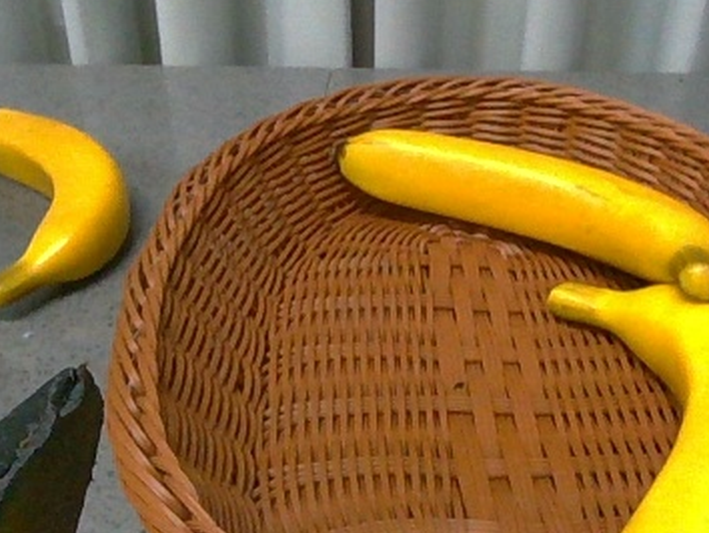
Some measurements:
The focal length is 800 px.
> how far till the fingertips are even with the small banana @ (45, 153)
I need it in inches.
12.3
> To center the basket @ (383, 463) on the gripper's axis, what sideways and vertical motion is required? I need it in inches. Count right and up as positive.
[0.4, -5.8]
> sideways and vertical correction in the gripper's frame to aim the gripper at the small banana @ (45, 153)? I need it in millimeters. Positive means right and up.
[-166, -124]
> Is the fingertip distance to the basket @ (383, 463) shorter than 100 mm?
No
